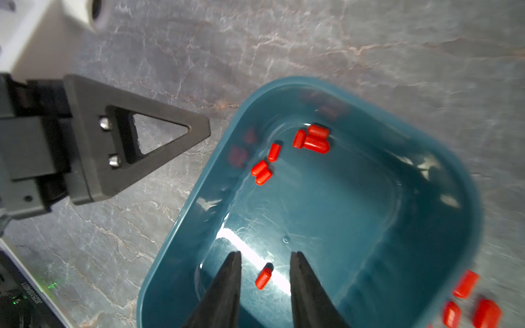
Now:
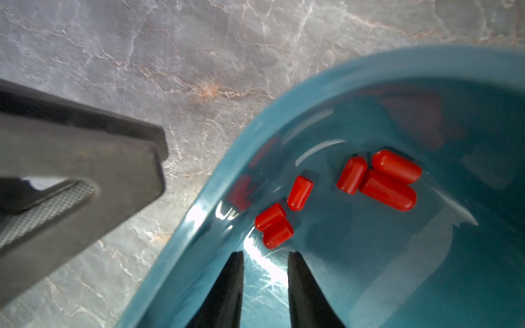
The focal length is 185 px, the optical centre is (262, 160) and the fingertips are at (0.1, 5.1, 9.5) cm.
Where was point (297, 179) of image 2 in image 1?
[272, 145]
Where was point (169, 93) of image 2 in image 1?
[201, 108]
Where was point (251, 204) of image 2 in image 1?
[247, 161]
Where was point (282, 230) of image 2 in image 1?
[264, 172]
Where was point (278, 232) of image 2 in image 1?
[262, 174]
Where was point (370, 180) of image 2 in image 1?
[306, 140]
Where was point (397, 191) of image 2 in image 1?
[318, 142]
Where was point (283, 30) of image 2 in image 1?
[259, 72]
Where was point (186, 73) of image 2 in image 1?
[210, 97]
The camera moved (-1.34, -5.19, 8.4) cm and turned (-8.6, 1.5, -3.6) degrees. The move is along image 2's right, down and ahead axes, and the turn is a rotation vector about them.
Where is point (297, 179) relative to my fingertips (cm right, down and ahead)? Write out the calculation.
Same point in image 1: (272, 145)
Lens distortion: small
Without the rotation = (272, 145) rotated by (8.6, -1.5, 3.6) degrees = (269, 117)
Disparity in y = 117 − 179 = -62 px
Pixels from centre = 117 − 160 = -43 px
Depth = (focal length × move down − pixels from centre × move ahead) ÷ disparity = (185 × (-5.19) − (-43) × 8.4) ÷ (-62) = (-960.15 − (-361.2)) ÷ (-62) = -598.95 ÷ (-62) = 9.7 cm
Right of the camera = (x − centre x) × depth ÷ focal length = (297 − 262) × 9.7 ÷ 185 = 1.8 cm
Down from the camera = (y − centre y) × depth ÷ focal length = (179 − 160) × 9.7 ÷ 185 = 1.0 cm
Offset = (right, down, depth) − fingertips = (1.8, 1.0, 9.7) − (0.1, 5.1, 9.5) = (1.7, -4.1, 0.2) cm
Between the fingers? no
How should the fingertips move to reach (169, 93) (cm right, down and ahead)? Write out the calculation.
Same point in image 1: (201, 108)
Lens distortion: small
Without the rotation = (201, 108) rotated by (8.6, -1.5, 3.6) degrees = (196, 72)
Disparity in x = 196 − 169 = 27 px
Pixels from centre = 196 − 262 = -66 px
Depth = (focal length × move right − pixels from centre × move ahead) ÷ disparity = (185 × (-1.34) − (-66) × 8.4) ÷ 27 = (-247.9 − (-554.4)) ÷ 27 = 306.5 ÷ 27 = 11.4 cm
Right of the camera ≈ -5.8 cm
Down from the camera ≈ -3.8 cm
Offset = (right, down, depth) − fingertips = (-5.8, -3.8, 11.4) − (0.1, 5.1, 9.5) = (-5.9, -8.9, 1.9) cm
Between the fingers? no
